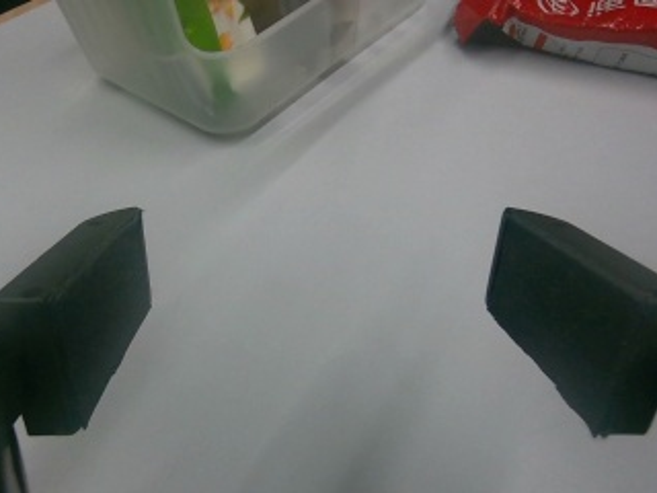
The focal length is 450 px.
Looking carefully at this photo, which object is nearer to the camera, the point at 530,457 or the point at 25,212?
the point at 530,457

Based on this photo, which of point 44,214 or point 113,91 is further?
point 113,91

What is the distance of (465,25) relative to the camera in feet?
0.939

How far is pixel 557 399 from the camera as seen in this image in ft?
0.487

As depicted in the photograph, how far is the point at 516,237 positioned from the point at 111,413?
5.20 inches

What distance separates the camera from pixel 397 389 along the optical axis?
14.9cm

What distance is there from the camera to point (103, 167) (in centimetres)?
22.0

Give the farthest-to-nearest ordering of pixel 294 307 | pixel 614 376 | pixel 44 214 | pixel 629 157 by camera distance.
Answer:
pixel 629 157
pixel 44 214
pixel 294 307
pixel 614 376

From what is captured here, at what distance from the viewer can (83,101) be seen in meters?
0.257

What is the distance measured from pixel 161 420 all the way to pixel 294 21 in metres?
0.181

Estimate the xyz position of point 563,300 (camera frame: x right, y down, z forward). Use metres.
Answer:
(0.042, 0.010, 0.083)

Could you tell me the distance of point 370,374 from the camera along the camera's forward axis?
0.152 metres

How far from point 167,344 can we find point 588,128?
230mm

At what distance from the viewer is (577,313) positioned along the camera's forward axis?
0.080 metres

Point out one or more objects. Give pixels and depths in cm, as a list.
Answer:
- tub (194, 83): 20.1 cm

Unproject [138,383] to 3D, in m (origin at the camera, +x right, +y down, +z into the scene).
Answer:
(-0.066, 0.047, 0.148)

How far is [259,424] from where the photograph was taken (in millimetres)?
141
